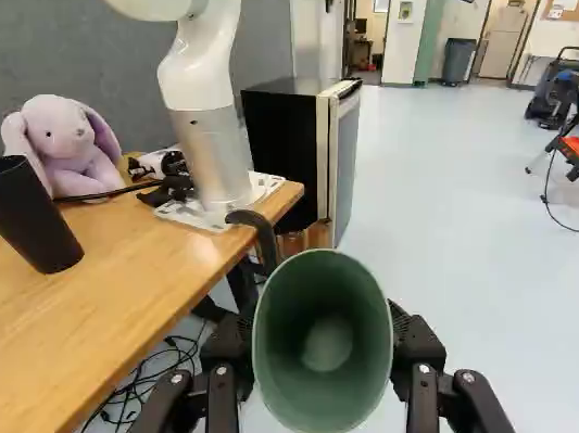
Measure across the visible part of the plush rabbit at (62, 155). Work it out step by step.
True size: about 19.4 cm
Edges: (55, 96), (67, 195)
Size in pixels = sqrt((67 - 55)^2 + (195 - 96)^2) = 100 px
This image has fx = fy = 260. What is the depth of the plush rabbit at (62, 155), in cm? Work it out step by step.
Distance = focal length * true size / size in pixels = 260 * 19.4 / 100 = 50.4 cm
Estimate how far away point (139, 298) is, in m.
0.381
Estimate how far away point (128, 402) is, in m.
0.913
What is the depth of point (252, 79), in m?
1.343
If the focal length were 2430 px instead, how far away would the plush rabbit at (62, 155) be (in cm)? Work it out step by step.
Distance = focal length * true size / size in pixels = 2430 * 19.4 / 100 = 471.4 cm
